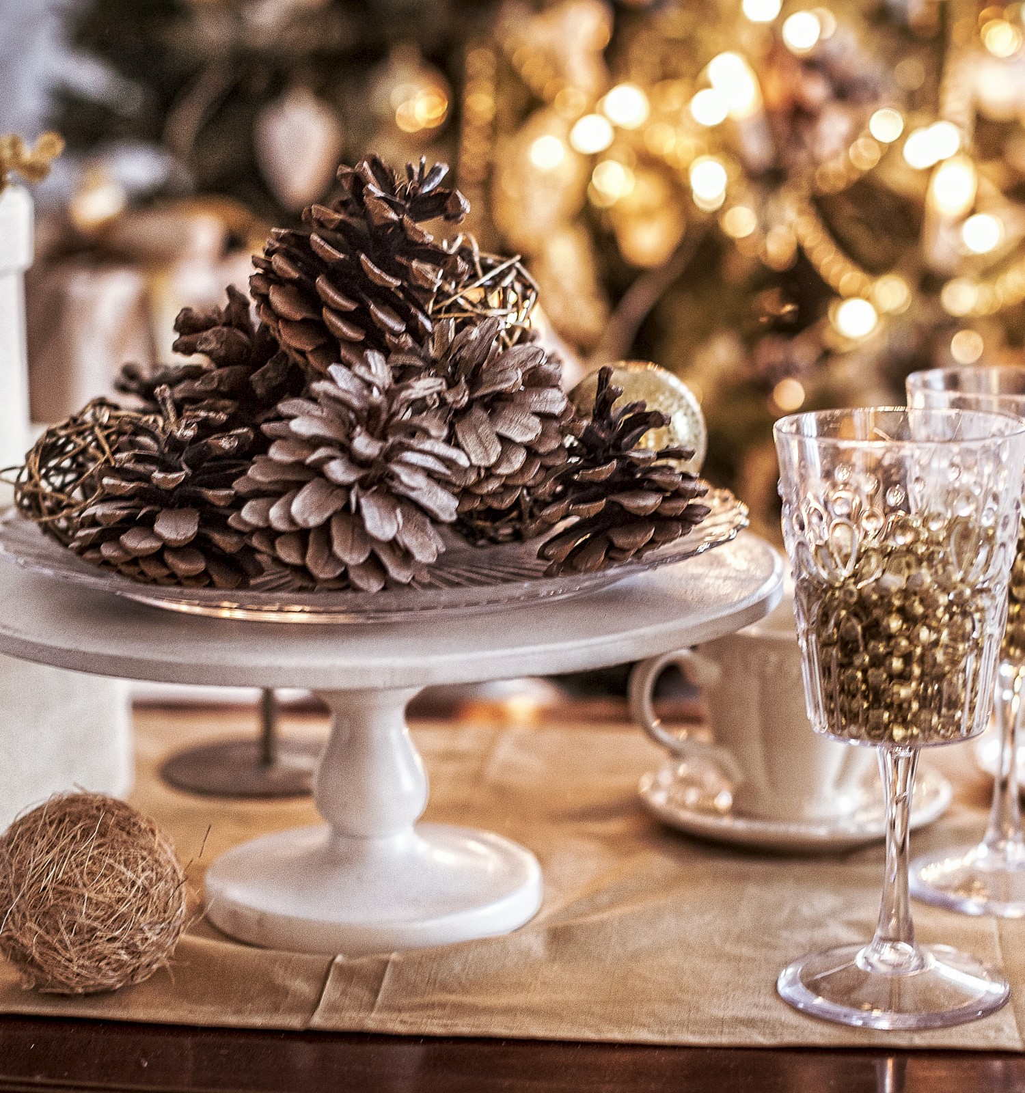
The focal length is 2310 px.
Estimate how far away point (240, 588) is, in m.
0.833
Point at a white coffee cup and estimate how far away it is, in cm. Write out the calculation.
Pixel: (760, 726)
Endpoints: (684, 649), (846, 813)
Size in pixels = sqrt((846 - 684)**2 + (813 - 649)**2) = 231 px
Real size ~ 9.9 cm
Depth = focal length * real size / size in pixels = 2310 * 9.9 / 231 = 99.0 cm
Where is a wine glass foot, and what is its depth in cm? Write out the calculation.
Pixel: (894, 989)
Endpoints: (776, 985), (1010, 992)
Size in pixels = sqrt((1010 - 776)**2 + (992 - 985)**2) = 234 px
Real size ~ 8.5 cm
Depth = focal length * real size / size in pixels = 2310 * 8.5 / 234 = 83.9 cm
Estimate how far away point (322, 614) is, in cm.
80.4
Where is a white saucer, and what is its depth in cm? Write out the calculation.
Pixel: (719, 823)
Endpoints: (640, 799), (937, 817)
Size in pixels = sqrt((937 - 640)**2 + (817 - 799)**2) = 298 px
Real size ~ 13.0 cm
Depth = focal length * real size / size in pixels = 2310 * 13.0 / 298 = 100.8 cm
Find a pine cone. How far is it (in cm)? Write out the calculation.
Pixel: (353, 481)
Endpoints: (292, 582), (419, 376)
Size in pixels = sqrt((419 - 292)**2 + (582 - 376)**2) = 242 px
Real size ~ 8.5 cm
Depth = focal length * real size / size in pixels = 2310 * 8.5 / 242 = 81.1 cm
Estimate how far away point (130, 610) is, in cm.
86.1
